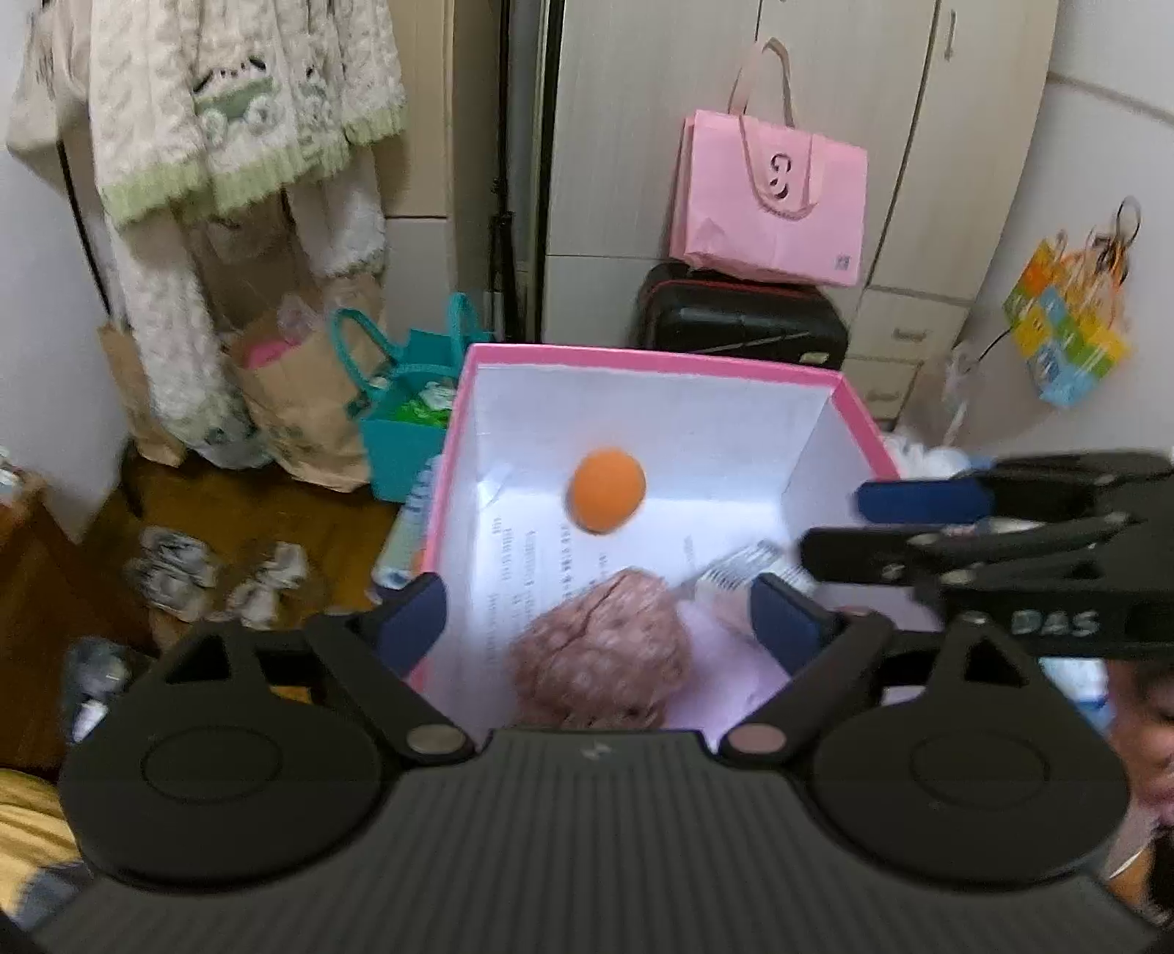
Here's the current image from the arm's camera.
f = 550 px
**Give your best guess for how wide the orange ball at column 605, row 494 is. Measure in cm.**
4.1 cm

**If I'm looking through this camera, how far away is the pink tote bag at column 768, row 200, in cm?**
78.5 cm

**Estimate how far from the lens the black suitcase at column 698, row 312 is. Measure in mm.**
835 mm

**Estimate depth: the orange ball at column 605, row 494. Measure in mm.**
307 mm

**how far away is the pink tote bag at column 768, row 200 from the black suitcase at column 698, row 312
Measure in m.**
0.224 m

